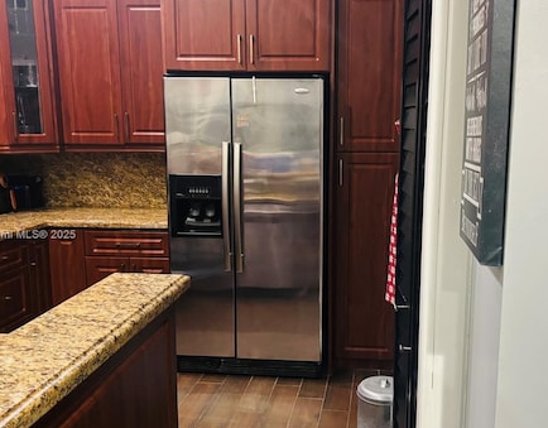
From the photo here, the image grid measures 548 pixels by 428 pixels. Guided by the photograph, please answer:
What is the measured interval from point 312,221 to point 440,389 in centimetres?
241

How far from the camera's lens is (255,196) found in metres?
3.55

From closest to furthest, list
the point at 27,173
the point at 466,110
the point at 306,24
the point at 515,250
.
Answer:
the point at 515,250 < the point at 466,110 < the point at 306,24 < the point at 27,173

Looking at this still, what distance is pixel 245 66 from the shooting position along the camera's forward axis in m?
3.56

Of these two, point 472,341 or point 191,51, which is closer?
point 472,341

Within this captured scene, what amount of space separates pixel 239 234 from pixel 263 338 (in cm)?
64

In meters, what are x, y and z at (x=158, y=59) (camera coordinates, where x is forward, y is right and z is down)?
(3.90, -0.69, -0.92)

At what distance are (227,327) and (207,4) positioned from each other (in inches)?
71.9

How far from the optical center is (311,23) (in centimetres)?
349

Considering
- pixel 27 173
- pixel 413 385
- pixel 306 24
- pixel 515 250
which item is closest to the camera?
pixel 515 250

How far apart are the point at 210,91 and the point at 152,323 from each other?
82.7 inches

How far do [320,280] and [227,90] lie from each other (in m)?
1.17

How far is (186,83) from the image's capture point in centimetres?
354

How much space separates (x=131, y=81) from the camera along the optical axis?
12.9 ft

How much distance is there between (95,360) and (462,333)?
0.70 meters

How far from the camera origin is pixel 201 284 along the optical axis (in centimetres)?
372

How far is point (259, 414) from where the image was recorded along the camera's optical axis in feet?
10.8

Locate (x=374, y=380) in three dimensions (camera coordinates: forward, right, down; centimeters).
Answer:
(280, 45, 74)

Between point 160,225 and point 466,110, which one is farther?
point 160,225

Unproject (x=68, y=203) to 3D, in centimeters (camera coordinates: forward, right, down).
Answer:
(451, -142, -7)

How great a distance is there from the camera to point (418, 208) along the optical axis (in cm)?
172

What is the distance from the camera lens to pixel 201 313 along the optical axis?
12.3 ft

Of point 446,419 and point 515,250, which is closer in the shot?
point 515,250
